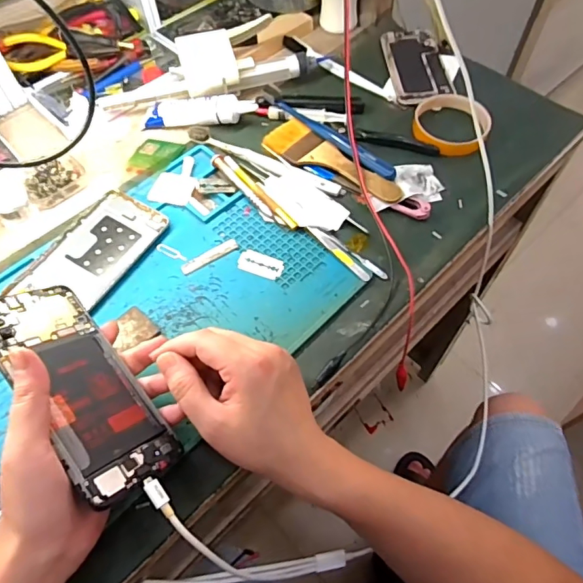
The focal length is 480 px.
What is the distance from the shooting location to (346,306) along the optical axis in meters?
0.425

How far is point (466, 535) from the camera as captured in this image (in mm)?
340

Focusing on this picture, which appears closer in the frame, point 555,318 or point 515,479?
point 515,479

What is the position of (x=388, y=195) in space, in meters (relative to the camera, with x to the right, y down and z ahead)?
(0.096, -0.095, 0.475)

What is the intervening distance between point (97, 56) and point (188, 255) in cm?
31.2

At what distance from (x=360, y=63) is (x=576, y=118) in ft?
0.863

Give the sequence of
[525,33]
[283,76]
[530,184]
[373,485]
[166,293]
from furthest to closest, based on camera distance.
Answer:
[525,33]
[283,76]
[530,184]
[166,293]
[373,485]

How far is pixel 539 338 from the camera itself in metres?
1.251

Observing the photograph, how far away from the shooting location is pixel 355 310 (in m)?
0.423

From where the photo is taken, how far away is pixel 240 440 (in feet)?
1.021

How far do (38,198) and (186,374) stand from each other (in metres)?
0.296

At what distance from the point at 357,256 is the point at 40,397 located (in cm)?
28.2

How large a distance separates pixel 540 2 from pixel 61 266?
3.678 feet

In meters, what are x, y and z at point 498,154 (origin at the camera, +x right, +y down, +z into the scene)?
(0.227, -0.151, 0.526)

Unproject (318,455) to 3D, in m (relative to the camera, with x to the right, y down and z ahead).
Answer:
(0.018, 0.111, 0.324)

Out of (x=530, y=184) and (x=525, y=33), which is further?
(x=525, y=33)

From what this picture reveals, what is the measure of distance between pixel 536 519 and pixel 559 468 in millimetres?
71

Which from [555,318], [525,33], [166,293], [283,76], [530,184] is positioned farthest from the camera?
[555,318]

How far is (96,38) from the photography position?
1.921 feet

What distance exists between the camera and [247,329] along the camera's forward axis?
413 mm

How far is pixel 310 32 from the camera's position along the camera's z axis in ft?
2.137

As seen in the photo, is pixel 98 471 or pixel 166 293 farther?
pixel 166 293

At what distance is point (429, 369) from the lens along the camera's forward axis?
1.154 metres
